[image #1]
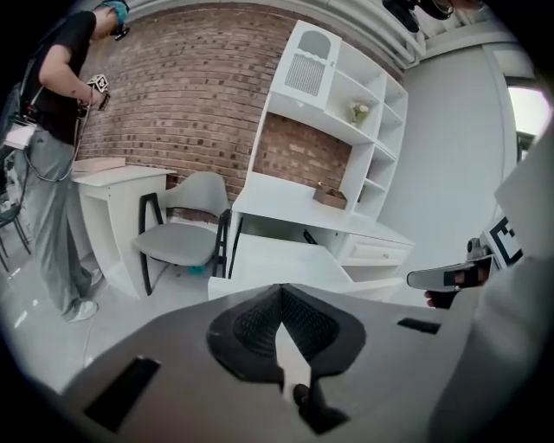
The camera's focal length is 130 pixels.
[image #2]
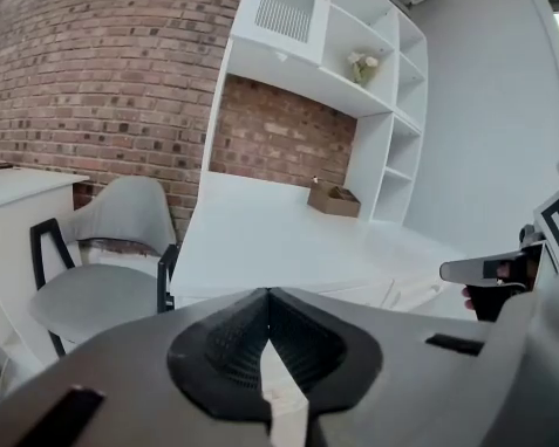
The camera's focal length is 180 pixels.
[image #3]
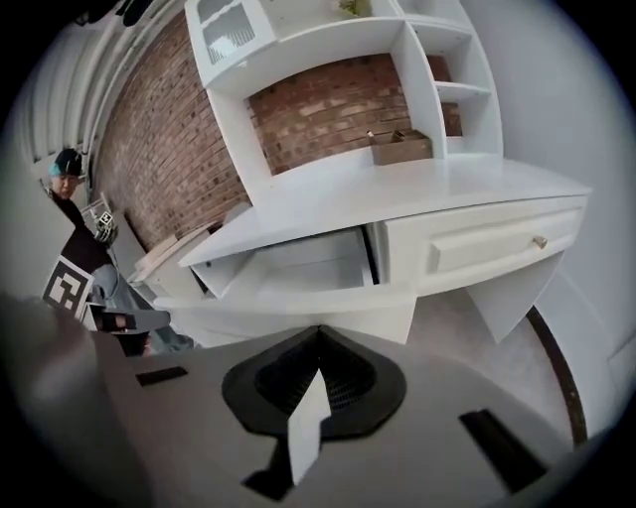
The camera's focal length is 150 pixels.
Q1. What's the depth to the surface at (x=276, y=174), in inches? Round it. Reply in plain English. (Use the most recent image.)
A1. That's 29 in.

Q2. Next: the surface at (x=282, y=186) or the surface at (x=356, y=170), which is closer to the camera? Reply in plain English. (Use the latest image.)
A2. the surface at (x=356, y=170)

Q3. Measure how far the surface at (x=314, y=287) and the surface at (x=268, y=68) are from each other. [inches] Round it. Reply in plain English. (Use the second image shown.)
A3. Just about 27 in.

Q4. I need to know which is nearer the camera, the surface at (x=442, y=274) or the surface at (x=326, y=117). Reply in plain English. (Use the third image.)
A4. I'd say the surface at (x=442, y=274).

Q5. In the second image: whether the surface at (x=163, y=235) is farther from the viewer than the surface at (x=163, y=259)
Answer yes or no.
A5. yes

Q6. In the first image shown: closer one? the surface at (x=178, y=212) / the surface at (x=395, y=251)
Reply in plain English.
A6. The surface at (x=395, y=251) is in front.

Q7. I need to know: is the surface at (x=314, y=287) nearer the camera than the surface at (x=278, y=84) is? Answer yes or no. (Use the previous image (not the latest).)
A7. yes

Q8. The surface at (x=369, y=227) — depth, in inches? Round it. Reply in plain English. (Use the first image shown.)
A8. Approximately 23 in.

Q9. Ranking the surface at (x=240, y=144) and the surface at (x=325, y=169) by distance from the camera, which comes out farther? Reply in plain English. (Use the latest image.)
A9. The surface at (x=325, y=169), it's more distant.

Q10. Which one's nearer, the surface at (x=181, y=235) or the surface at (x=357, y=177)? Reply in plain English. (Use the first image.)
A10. Pretty sure it's the surface at (x=181, y=235).

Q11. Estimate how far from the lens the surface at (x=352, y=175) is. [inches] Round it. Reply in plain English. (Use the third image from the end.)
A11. Approximately 33 in.

